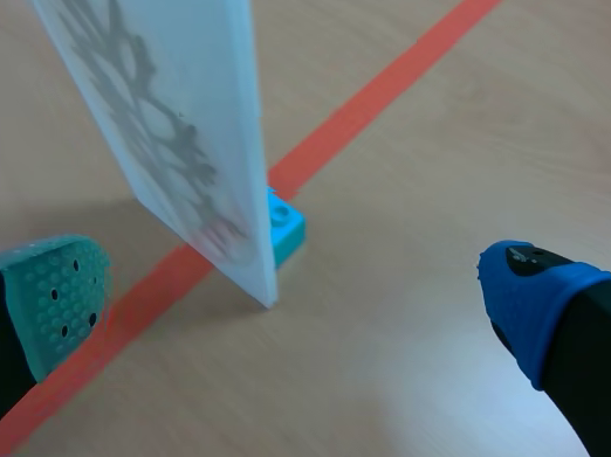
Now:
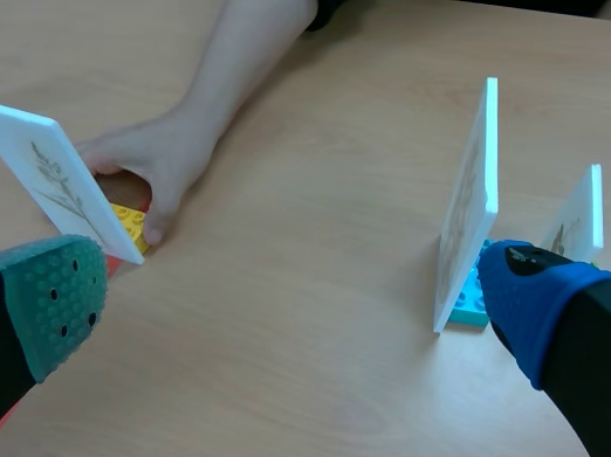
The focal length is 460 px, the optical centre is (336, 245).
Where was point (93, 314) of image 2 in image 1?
on the gripper
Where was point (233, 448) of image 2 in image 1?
out of view
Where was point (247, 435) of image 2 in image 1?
out of view
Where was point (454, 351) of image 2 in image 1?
out of view
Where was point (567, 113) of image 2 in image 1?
out of view
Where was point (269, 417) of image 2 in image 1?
out of view
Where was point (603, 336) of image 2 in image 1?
on the gripper
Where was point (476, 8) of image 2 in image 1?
out of view
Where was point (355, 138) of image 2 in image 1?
out of view
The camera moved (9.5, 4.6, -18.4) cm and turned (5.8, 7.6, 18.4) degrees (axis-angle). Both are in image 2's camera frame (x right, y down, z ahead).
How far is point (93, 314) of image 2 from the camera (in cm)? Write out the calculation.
Match in image 1: it moves with the camera, so can't triangulate
Depth by eye ≈ 10.7 cm
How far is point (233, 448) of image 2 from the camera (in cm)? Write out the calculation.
Match in image 1: out of view, so can't triangulate
Depth by eye ≈ 29.2 cm
